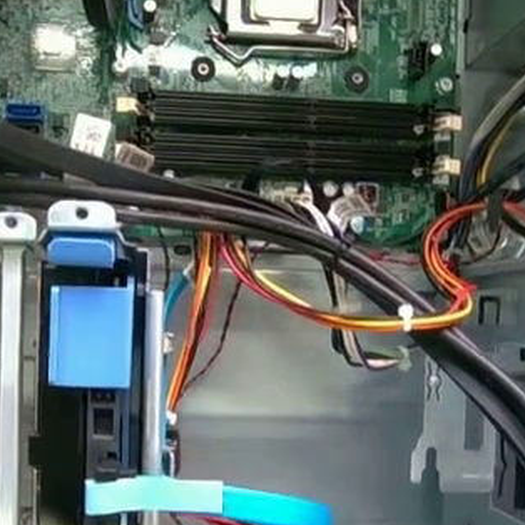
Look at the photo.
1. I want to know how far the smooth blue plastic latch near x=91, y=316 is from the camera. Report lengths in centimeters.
17.1
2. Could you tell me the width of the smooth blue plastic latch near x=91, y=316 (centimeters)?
2.1
